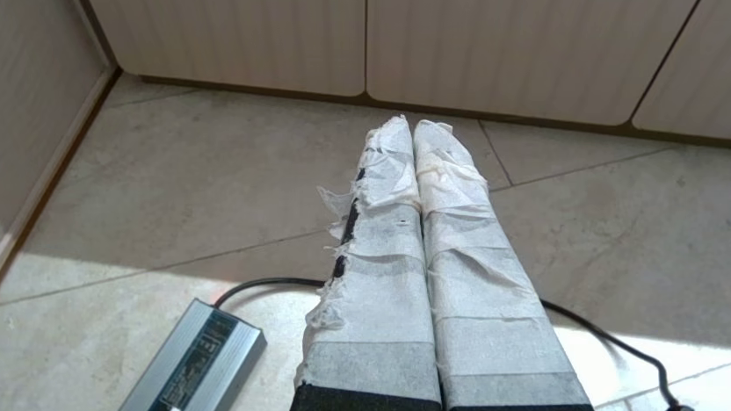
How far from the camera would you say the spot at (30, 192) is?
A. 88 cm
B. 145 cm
A.
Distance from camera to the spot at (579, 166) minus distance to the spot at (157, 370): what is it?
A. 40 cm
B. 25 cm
B.
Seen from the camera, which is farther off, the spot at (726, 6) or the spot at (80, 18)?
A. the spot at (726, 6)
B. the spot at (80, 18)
B.
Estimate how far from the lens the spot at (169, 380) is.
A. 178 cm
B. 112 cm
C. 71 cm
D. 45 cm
C.
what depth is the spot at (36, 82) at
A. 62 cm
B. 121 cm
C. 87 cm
C.
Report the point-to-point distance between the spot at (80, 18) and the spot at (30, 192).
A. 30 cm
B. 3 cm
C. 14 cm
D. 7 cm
A.
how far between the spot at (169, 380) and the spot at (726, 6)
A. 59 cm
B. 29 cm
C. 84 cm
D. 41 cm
C.
